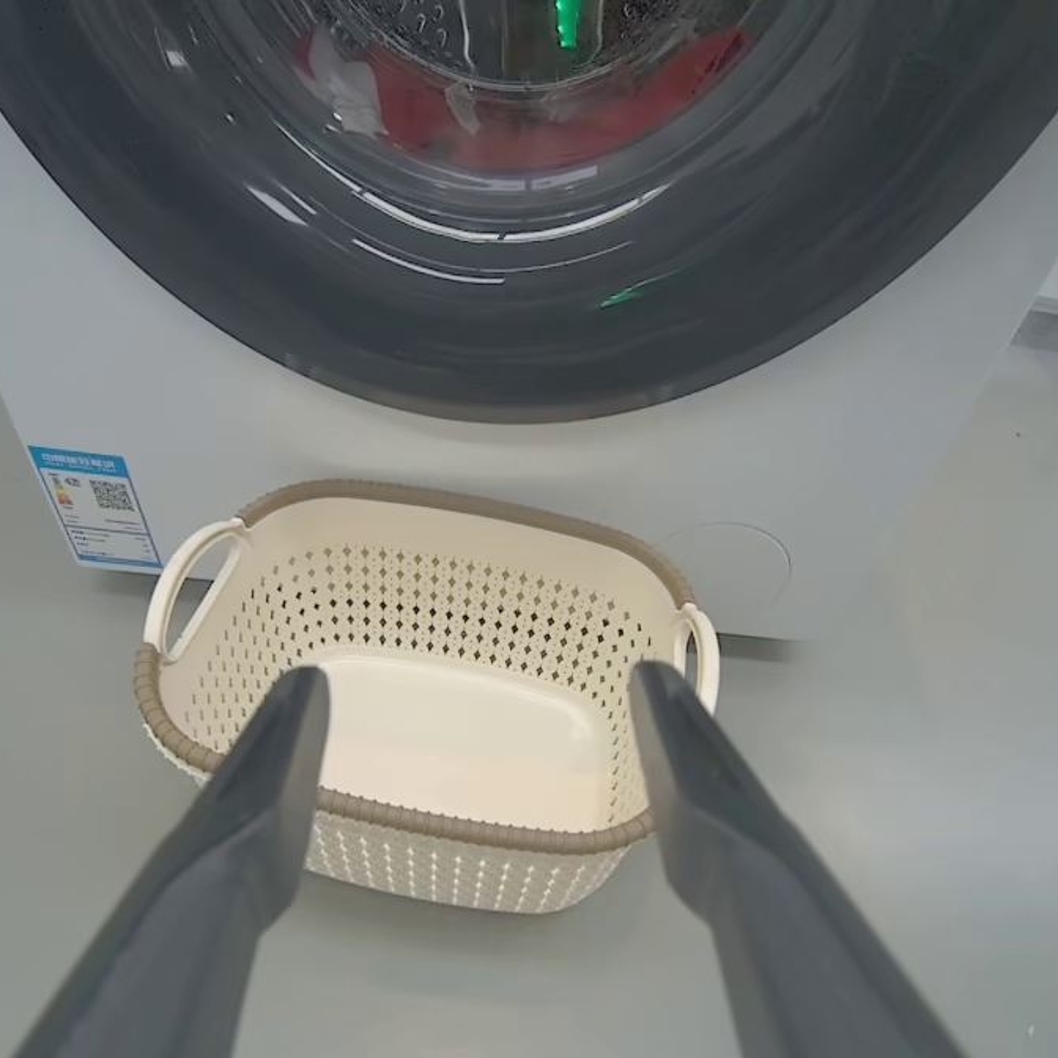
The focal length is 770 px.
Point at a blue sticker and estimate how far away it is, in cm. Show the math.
Pixel: (95, 504)
Endpoints: (72, 450), (130, 571)
Apparent span = √((130 - 72)² + (571 - 450)²) = 134 px
Real span ≈ 8.5 cm
Depth = focal length × real span / apparent span = 770 × 8.5 / 134 = 48.8 cm
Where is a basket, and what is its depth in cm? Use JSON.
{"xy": [438, 507], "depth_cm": 43.7}
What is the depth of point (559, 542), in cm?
43.6
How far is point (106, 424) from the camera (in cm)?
42.7
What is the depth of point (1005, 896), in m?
0.465
